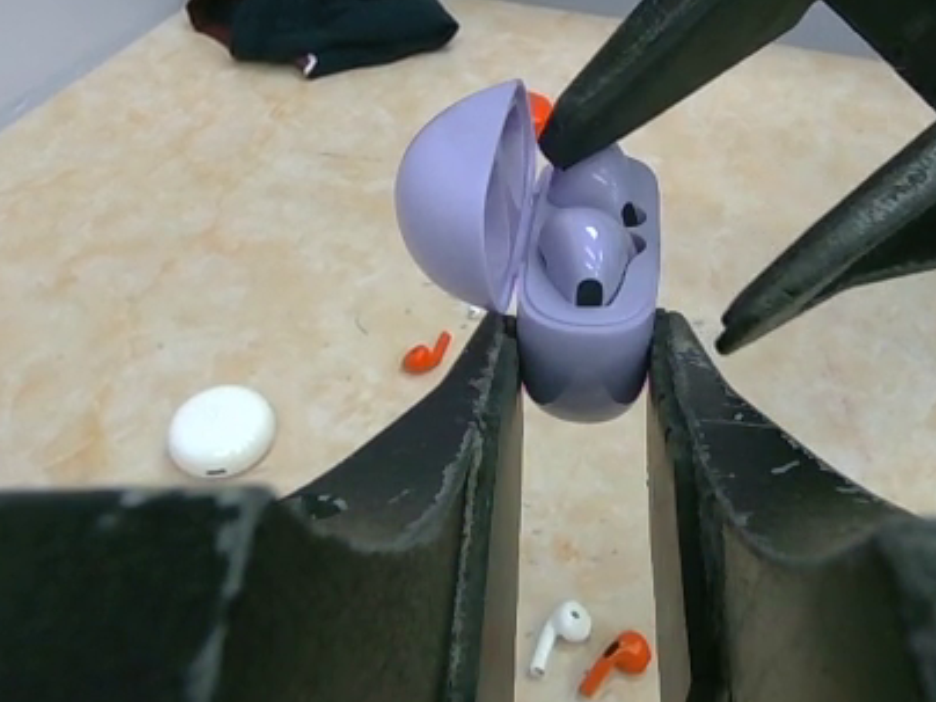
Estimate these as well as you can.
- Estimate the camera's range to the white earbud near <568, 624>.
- around 369 mm
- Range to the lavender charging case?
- around 121 mm
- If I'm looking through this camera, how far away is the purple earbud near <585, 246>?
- around 126 mm
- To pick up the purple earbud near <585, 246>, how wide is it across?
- around 13 mm
